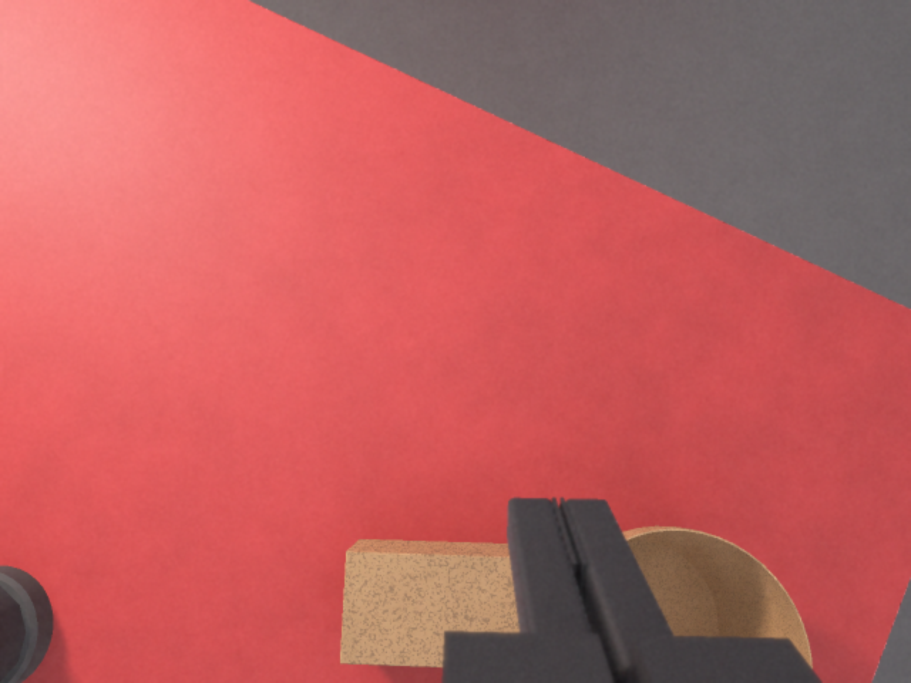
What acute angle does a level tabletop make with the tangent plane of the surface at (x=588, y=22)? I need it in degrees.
0
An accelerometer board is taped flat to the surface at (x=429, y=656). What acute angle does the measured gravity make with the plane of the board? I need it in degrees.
90
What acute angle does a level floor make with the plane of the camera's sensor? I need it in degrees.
10
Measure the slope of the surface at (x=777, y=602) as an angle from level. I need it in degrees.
85
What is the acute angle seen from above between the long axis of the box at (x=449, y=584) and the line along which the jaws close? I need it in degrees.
1
